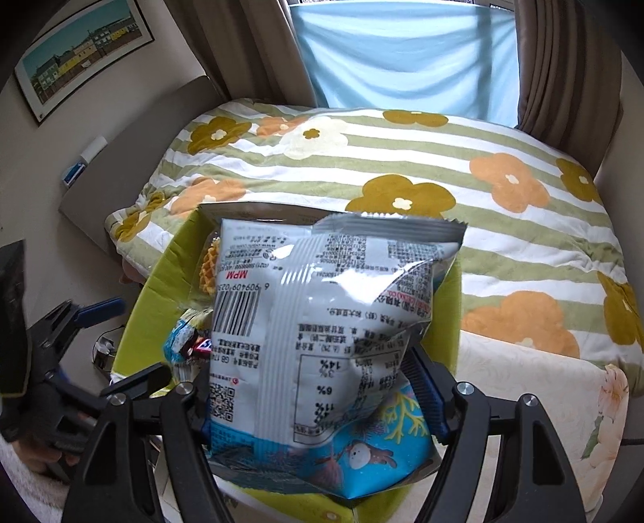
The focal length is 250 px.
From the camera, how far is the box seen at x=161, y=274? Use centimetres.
Depth: 25.6 cm.

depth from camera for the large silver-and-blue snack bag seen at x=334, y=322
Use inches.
I'd estimate 2.7 in.

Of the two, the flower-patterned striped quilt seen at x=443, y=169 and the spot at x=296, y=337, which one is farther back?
That would be the flower-patterned striped quilt seen at x=443, y=169.

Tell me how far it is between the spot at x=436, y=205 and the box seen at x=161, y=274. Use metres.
Looks like 0.596 m.

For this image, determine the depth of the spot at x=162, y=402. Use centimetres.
Roughly 6.3 cm.

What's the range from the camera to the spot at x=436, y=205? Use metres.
Depth: 0.561 m.

